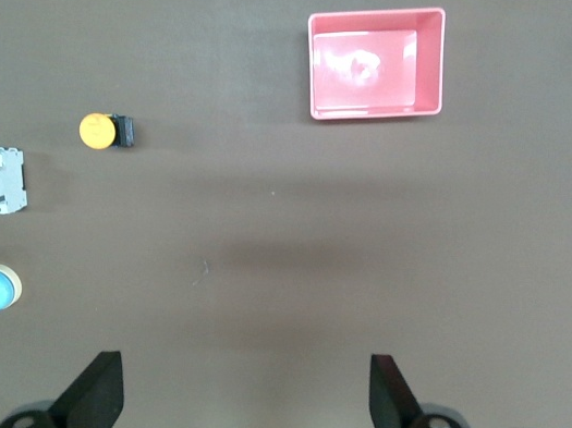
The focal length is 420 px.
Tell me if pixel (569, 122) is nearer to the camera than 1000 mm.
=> yes
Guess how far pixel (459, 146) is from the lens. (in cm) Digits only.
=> 54.5
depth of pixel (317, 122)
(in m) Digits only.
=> 0.536
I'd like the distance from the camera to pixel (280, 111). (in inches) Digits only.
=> 21.0
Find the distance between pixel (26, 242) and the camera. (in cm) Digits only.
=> 57.2
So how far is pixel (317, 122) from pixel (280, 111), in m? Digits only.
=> 0.049
